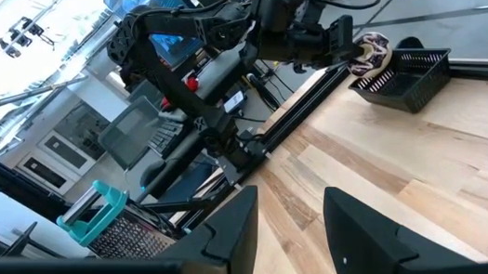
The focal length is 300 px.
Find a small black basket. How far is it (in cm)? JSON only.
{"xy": [394, 82], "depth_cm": 60.5}
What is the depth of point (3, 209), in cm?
328.6
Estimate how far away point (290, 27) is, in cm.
49.6
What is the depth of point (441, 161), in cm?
41.0
